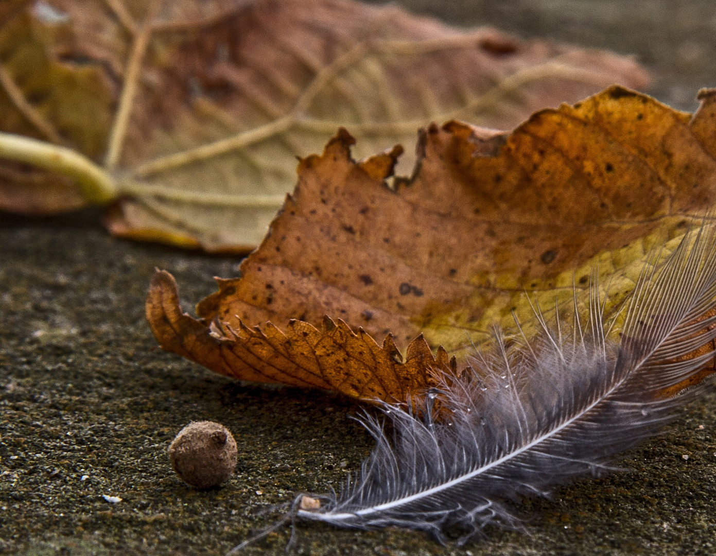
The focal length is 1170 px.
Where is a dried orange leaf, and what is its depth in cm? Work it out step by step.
Pixel: (295, 352)
Endpoints: (149, 320), (454, 372)
Apparent size = sqrt((454 - 149)^2 + (372 - 320)^2) = 309 px
Physical size: about 3.3 cm
Distance = focal length * physical size / apparent size = 1170 * 3.3 / 309 = 12.5 cm
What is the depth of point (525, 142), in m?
0.136
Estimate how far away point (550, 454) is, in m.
0.116
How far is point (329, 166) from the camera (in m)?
0.136
